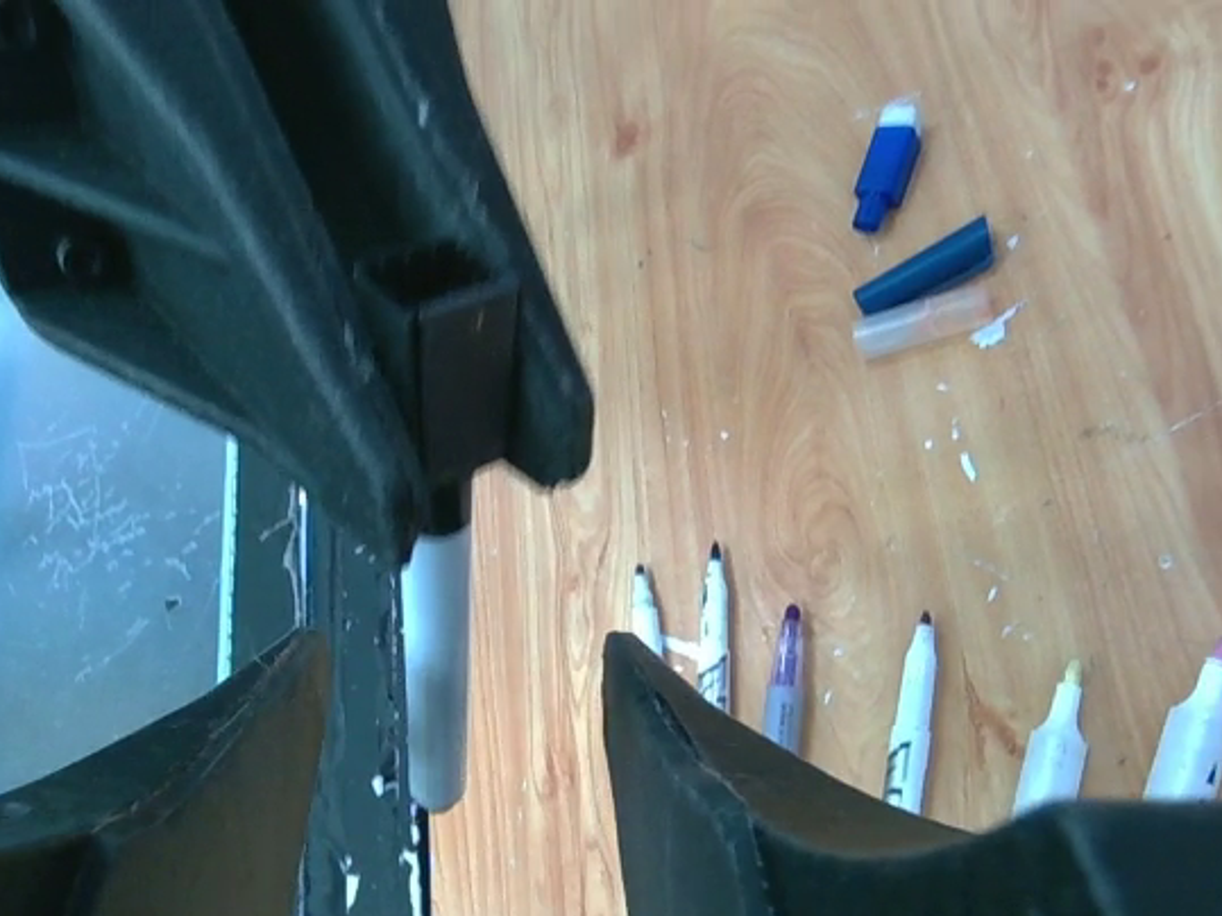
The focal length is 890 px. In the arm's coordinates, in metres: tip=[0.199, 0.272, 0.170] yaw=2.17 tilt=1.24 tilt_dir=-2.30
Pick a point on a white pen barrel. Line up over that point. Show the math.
White pen barrel: pixel (440, 567)
Where the gripper would land: (773, 722)
Gap right in the picture ≈ 0.023 m (measured in the arm's xy plane; from this camera angle, the point appears left of the landing spot)
Gap up in the picture ≈ 0.004 m
Picture right, in the arm's axes = (cos(yaw), sin(yaw)) = (cos(2.17), sin(2.17)) = (-0.564, 0.826)
Picture up, in the arm's axes = (-sin(yaw), cos(yaw)) = (-0.826, -0.564)
Move = gap right * picture right + gap up * picture up = 0.023 * (-0.564, 0.826) + 0.004 * (-0.826, -0.564) = (-0.016, 0.017) m
New position = tip + move = (0.199, 0.272) + (-0.016, 0.017) = (0.183, 0.289) m
Length of the move = sqrt((-0.016)^2 + 0.017^2) = 0.023 m
Lined up to begin with (within 0.02 m)? 0.023 >= 0.02, so no
